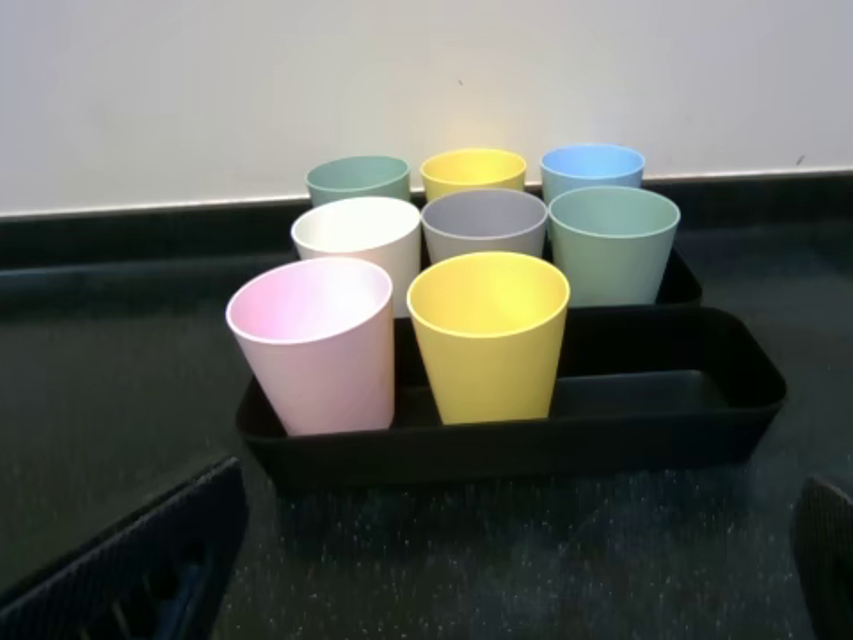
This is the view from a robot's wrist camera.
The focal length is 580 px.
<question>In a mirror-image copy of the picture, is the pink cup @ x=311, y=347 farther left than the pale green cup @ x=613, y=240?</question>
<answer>no</answer>
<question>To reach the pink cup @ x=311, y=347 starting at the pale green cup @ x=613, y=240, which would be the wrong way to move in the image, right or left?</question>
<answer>right</answer>
